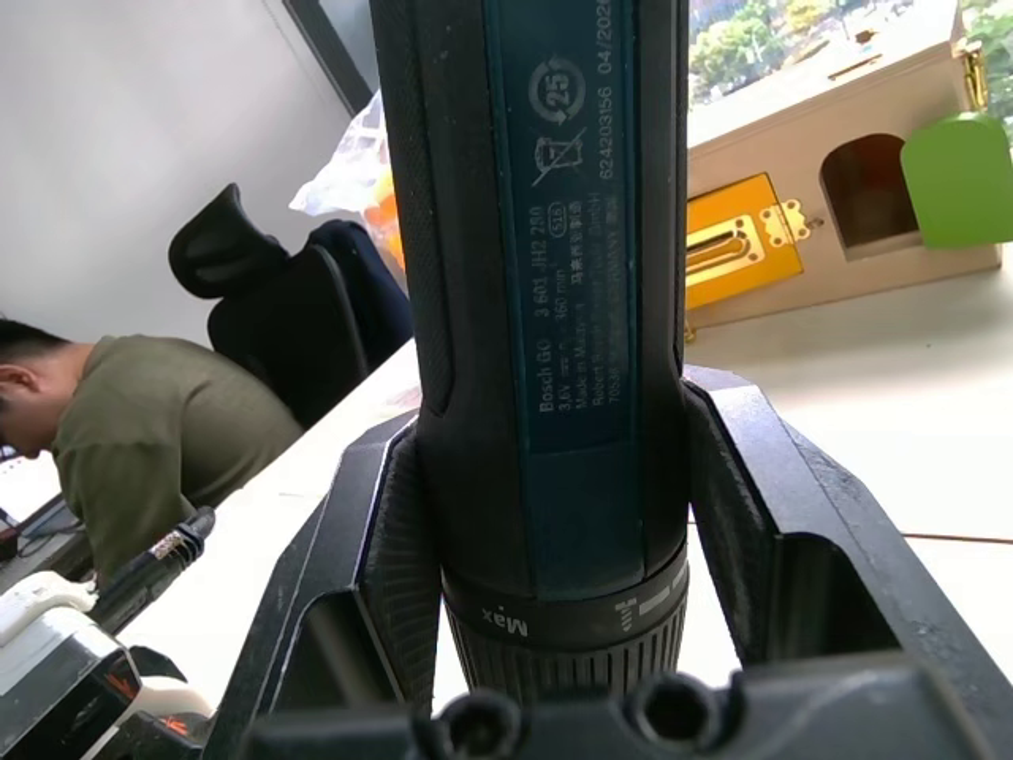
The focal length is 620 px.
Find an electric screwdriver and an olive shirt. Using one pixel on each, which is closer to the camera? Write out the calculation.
Electric screwdriver: pixel (540, 149), depth: about 6.1 cm
Olive shirt: pixel (166, 426), depth: about 82.5 cm
Depths: 6.1 < 82.5
Closer: electric screwdriver
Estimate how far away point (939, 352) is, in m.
0.256
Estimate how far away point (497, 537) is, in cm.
7.7
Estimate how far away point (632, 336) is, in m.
0.069
